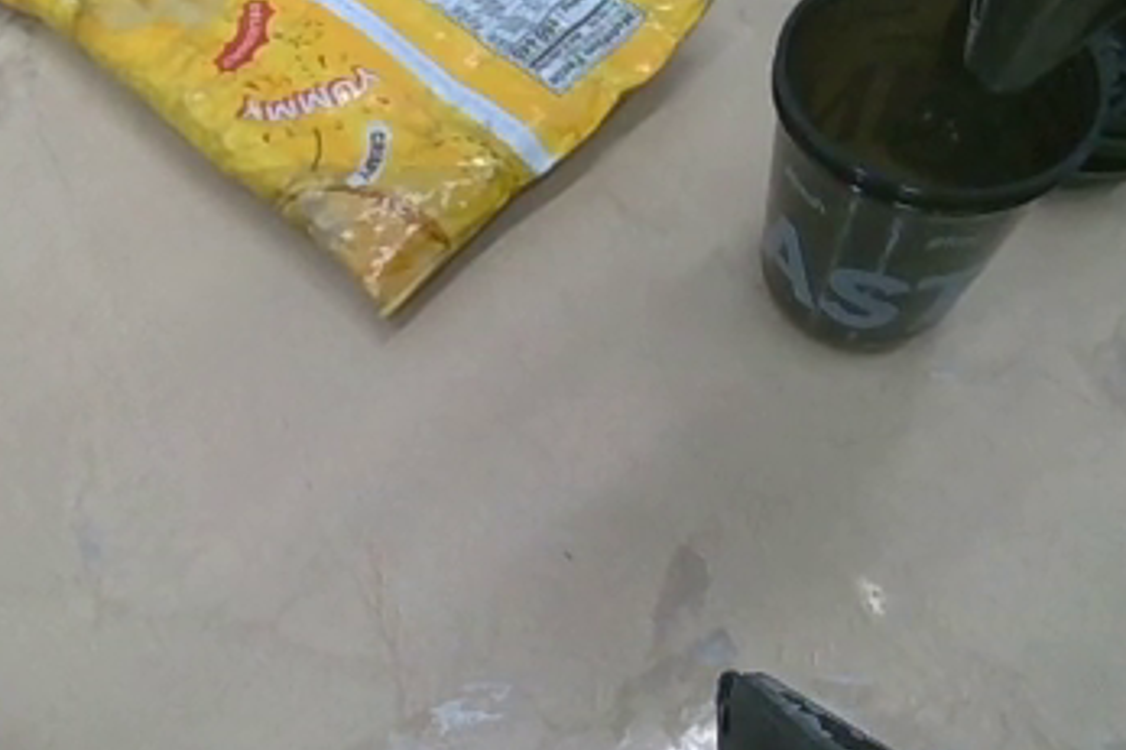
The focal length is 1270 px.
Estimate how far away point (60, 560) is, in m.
0.407
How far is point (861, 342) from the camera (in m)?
0.413
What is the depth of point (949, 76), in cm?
39.7
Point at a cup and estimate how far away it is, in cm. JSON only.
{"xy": [936, 199], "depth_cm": 33.1}
